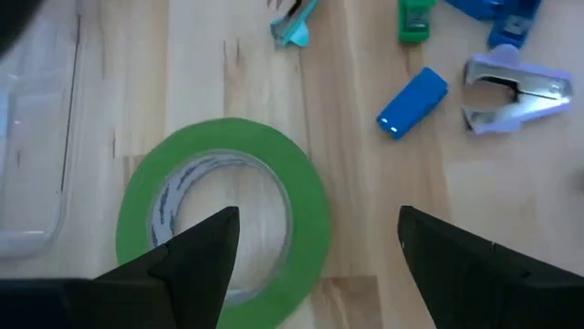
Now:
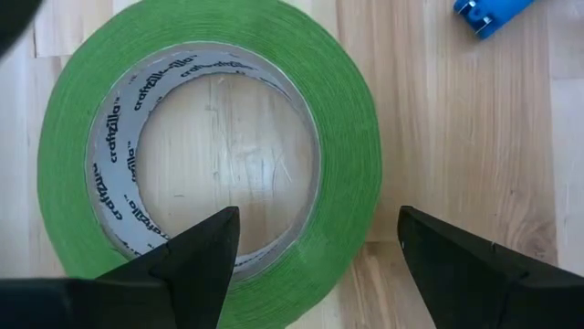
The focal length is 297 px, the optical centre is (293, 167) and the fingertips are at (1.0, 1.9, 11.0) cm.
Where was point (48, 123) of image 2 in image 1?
[127, 197]
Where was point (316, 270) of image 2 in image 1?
[291, 291]
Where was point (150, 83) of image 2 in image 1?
[187, 173]
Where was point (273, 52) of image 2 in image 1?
[261, 154]
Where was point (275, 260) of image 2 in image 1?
[263, 285]
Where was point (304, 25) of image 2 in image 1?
[280, 139]
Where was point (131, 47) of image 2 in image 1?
[179, 153]
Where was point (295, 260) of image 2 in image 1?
[277, 285]
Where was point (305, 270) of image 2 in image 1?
[284, 291]
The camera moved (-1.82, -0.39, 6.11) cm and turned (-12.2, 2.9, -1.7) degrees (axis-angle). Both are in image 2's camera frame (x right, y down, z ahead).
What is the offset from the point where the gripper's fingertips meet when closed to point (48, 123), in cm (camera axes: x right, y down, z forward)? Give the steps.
Same point in image 1: (127, 197)
Lens distortion: small
Without the rotation = (127, 197) rotated by (12.2, -2.9, 1.7) degrees = (106, 128)
Disparity in x = 106 - 48 = 58 px
Pixels from centre = 106 - 293 = -187 px
Depth = (focal length × move right - pixels from centre × move ahead) / disparity = (297 × (-1.82) - (-187) × 6.11) / 58 = (-540.54 - (-1142.57)) / 58 = 602.03 / 58 = 10.4 cm
Right of the camera = (x - centre x) × depth / focal length = (48 - 293) × 10.4 / 297 = -8.6 cm
Down from the camera = (y - centre y) × depth / focal length = (123 - 167) × 10.4 / 297 = -1.5 cm
Offset = (right, down, depth) - fingertips = (-8.6, -1.5, 10.4) - (1.0, 1.9, 11.0) = (-9.6, -3.4, -0.6) cm
Between the fingers? no
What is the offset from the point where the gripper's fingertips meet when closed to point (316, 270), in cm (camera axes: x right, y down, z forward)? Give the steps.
Same point in image 1: (291, 291)
Lens distortion: small
Without the rotation = (291, 291) rotated by (12.2, -2.9, 1.7) degrees = (274, 222)
Disparity in y = 222 - 270 = -48 px
Pixels from centre = 222 - 167 = 55 px
Depth = (focal length × move down - pixels from centre × move ahead) / disparity = (297 × (-0.39) - 55 × 6.11) / (-48) = (-115.83 - 336.05) / (-48) = -451.88 / (-48) = 9.4 cm
Right of the camera = (x - centre x) × depth / focal length = (316 - 293) × 9.4 / 297 = 0.7 cm
Down from the camera = (y - centre y) × depth / focal length = (270 - 167) × 9.4 / 297 = 3.3 cm
Offset = (right, down, depth) - fingertips = (0.7, 3.3, 9.4) - (1.0, 1.9, 11.0) = (-0.3, 1.4, -1.6) cm
Between the fingers? yes
